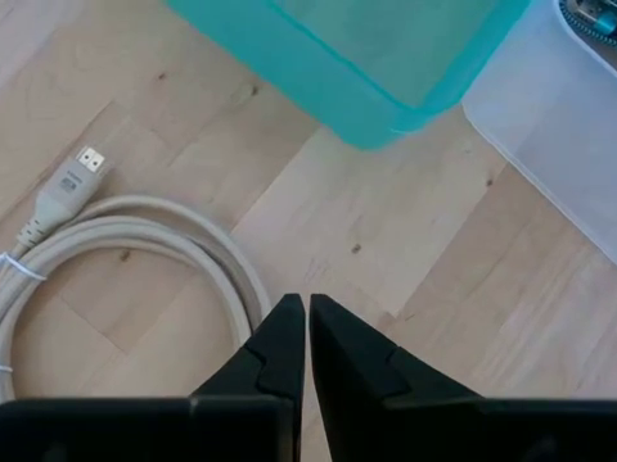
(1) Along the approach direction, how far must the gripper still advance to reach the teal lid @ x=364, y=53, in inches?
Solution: 6.2
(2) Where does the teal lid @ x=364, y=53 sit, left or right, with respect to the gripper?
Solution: right
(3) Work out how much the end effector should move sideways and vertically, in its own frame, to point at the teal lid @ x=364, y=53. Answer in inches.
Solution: 1.8 right / 2.8 up
